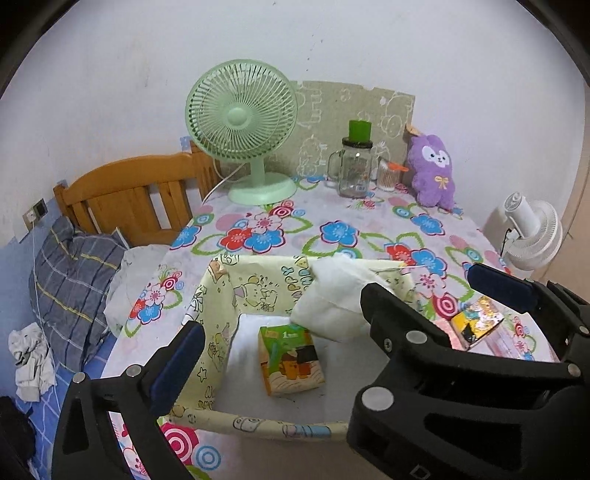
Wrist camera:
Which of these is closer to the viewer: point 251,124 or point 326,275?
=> point 326,275
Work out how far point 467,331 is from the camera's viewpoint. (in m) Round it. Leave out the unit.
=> 0.22
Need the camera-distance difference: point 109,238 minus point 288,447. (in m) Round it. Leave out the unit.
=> 0.52
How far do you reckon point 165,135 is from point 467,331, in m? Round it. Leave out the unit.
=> 0.85
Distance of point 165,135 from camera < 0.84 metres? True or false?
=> true
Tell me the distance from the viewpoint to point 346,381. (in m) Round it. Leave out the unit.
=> 0.21
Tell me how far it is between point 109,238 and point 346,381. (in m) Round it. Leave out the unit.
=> 0.96
